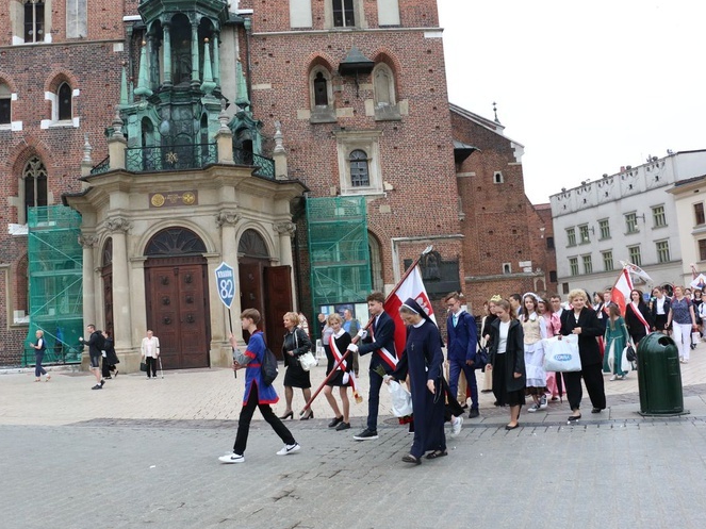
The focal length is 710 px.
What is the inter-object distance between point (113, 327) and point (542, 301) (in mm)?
15846

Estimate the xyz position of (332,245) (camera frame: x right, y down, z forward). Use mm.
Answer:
(-779, -736, 27318)

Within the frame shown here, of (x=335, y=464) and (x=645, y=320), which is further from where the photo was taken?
(x=645, y=320)

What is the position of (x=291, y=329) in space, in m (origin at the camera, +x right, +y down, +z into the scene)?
(-0.92, 0.97, 10.62)

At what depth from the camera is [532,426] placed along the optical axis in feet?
30.7

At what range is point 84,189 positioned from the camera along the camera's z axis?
79.7 ft

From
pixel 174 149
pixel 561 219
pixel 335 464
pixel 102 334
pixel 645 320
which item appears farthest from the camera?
pixel 561 219

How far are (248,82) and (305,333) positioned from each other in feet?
66.6

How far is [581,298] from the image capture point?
33.5 ft

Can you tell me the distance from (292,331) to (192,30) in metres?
18.9

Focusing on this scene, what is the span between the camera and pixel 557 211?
236 ft

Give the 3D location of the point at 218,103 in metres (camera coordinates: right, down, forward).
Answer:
(-4.74, -5.68, 25.05)

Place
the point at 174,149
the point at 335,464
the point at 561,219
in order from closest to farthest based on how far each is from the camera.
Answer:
the point at 335,464, the point at 174,149, the point at 561,219

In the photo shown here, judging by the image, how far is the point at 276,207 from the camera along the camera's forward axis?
83.5 feet

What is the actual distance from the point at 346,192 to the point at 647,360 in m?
20.0

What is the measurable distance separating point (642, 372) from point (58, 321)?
2216cm

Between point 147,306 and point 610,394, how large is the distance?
48.8ft

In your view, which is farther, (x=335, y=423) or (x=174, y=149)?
(x=174, y=149)

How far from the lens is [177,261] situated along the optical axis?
22.6 m

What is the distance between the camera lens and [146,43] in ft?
85.7

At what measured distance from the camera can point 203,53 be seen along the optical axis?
26700mm

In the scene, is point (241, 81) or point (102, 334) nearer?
point (102, 334)

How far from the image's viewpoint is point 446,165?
28946 mm
